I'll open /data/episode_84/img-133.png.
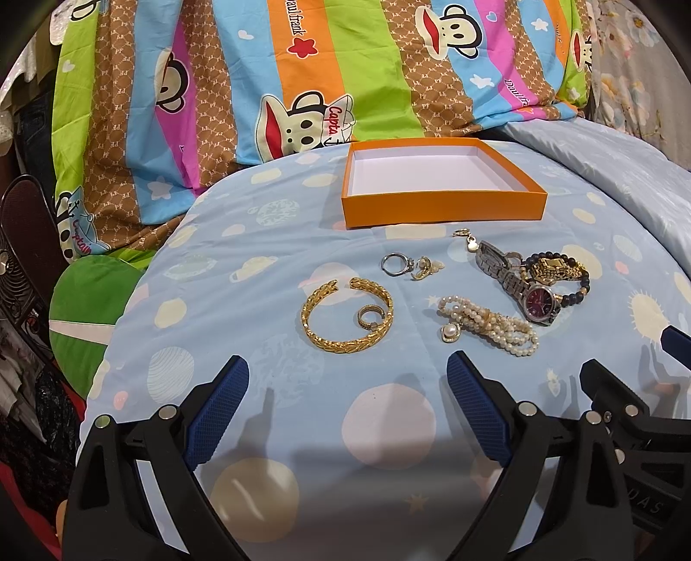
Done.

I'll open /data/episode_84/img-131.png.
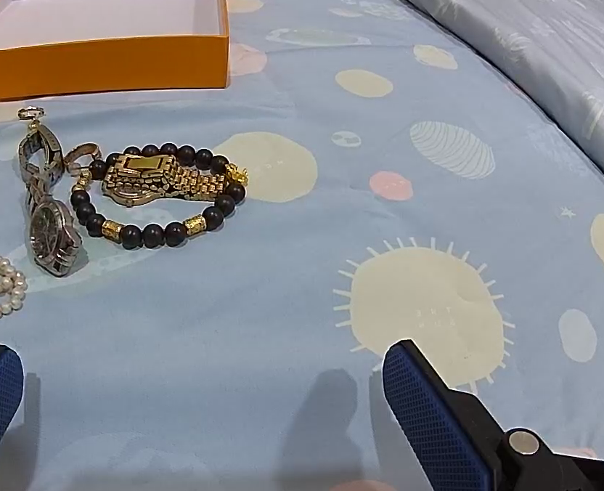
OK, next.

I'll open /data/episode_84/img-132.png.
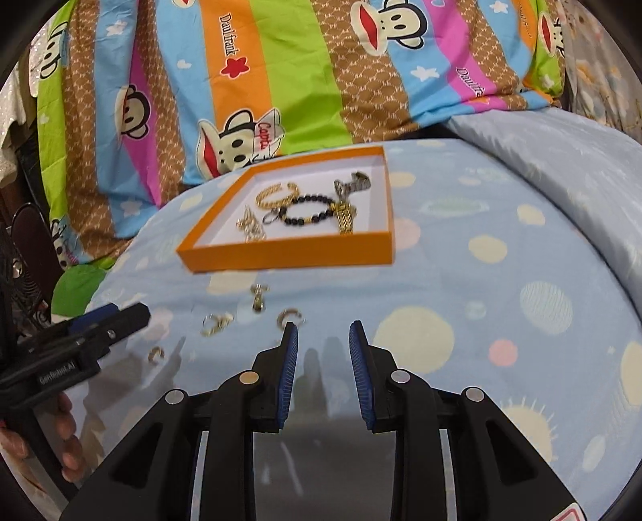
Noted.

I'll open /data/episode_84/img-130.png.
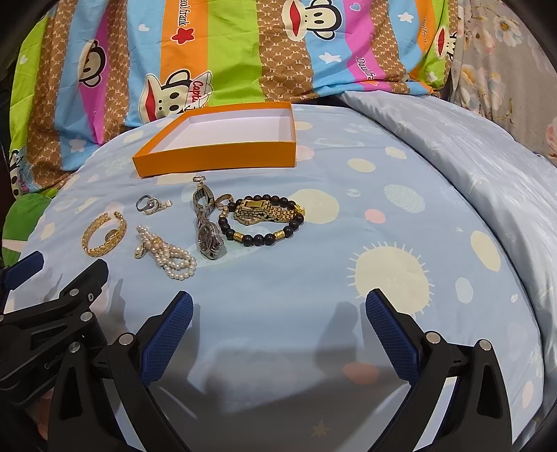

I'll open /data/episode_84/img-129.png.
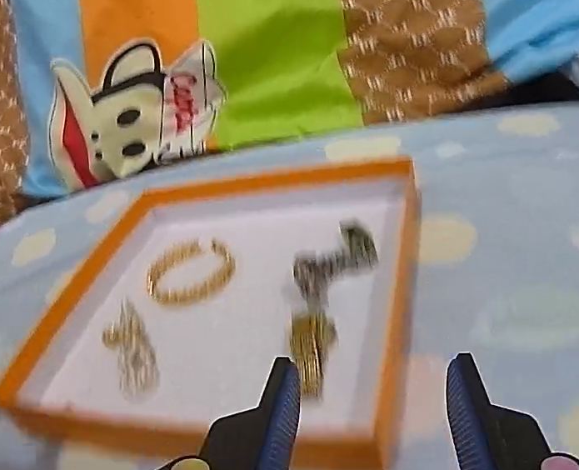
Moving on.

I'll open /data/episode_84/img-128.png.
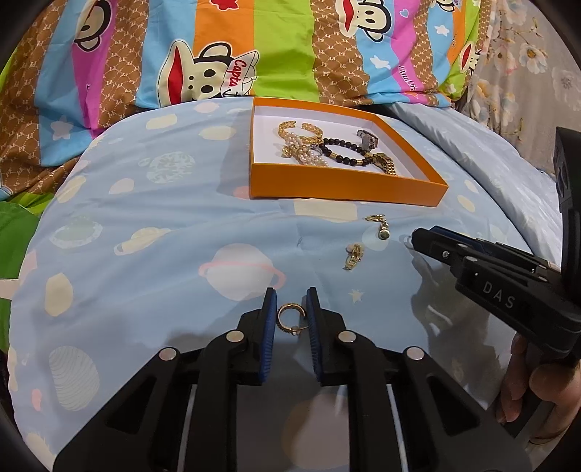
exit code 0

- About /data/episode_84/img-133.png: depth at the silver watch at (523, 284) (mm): 150
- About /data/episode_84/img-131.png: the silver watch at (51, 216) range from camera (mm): 140
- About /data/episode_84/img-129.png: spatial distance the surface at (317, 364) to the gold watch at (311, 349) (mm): 11
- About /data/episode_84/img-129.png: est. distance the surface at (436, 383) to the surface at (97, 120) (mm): 453
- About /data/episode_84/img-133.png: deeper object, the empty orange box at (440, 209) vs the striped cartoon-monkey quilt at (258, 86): striped cartoon-monkey quilt
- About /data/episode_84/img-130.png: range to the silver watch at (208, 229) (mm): 152
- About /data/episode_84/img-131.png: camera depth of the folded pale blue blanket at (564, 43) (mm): 322
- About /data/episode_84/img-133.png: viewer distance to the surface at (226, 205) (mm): 338
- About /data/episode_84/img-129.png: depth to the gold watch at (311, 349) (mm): 244
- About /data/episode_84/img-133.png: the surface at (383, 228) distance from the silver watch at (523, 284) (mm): 132
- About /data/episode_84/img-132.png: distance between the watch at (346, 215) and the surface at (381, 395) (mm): 190
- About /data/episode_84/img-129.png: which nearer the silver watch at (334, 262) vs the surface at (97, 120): silver watch at (334, 262)
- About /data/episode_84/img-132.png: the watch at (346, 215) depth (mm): 237
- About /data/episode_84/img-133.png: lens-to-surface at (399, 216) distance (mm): 233
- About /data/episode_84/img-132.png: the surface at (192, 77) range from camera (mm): 394
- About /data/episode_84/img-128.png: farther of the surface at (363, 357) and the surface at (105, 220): surface at (105, 220)
